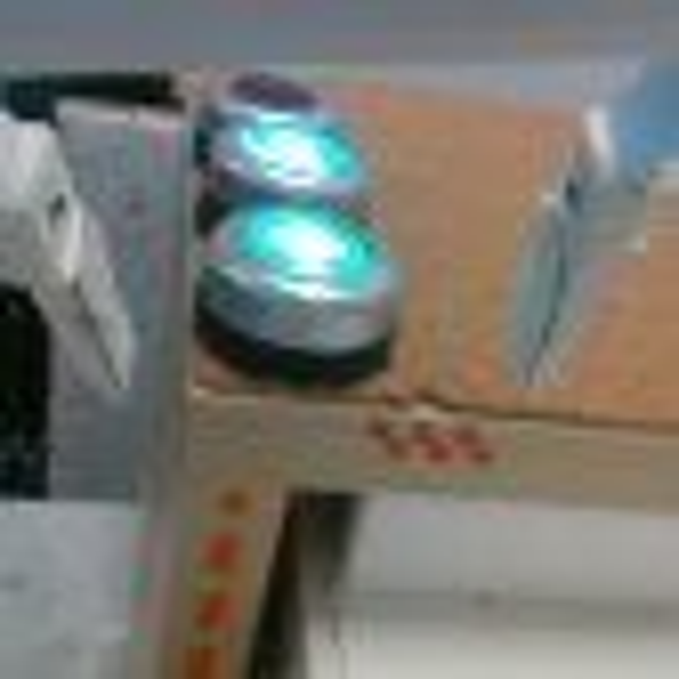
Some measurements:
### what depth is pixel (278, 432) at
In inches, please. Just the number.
11.2

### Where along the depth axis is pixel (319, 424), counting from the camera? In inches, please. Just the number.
11.2

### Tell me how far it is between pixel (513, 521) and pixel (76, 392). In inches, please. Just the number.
46.6

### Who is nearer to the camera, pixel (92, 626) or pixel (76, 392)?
pixel (92, 626)

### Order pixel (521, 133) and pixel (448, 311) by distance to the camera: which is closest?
pixel (448, 311)

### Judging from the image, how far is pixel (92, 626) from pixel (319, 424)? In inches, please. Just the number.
19.7

